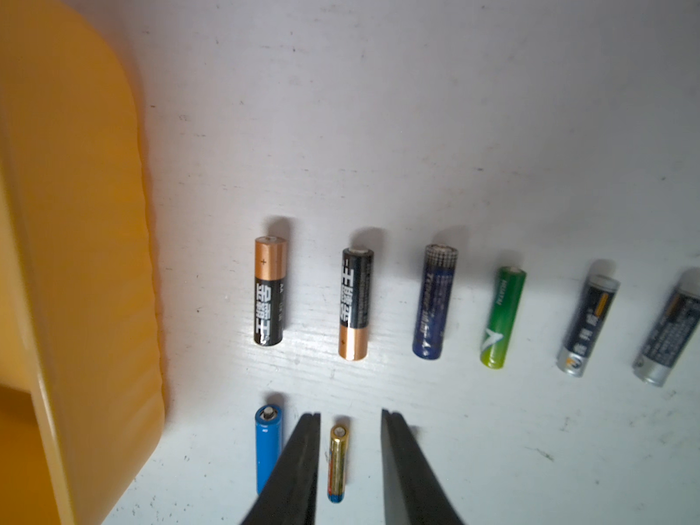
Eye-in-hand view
<question>I want the depth gap: how far behind pixel (487, 374) is pixel (175, 433)?</question>
<answer>Roughly 3.3 cm farther from the camera.</answer>
<question>Depth reading at the thin gold battery @ (338, 459)?</question>
<answer>15.6 cm from the camera.</answer>
<question>What's the distance to pixel (610, 116) from the camera position?</question>
<answer>That's 11.2 cm.</answer>
<question>Nearer to camera: pixel (140, 274), or pixel (219, 449)?</question>
<answer>Pixel (140, 274) is closer.</answer>
<question>the camera and pixel (319, 44) less than 30 cm apart? Yes or no?</question>
<answer>yes</answer>
<question>Could you check if pixel (232, 207) is closer to the camera than 6 cm? Yes or no?</question>
<answer>no</answer>
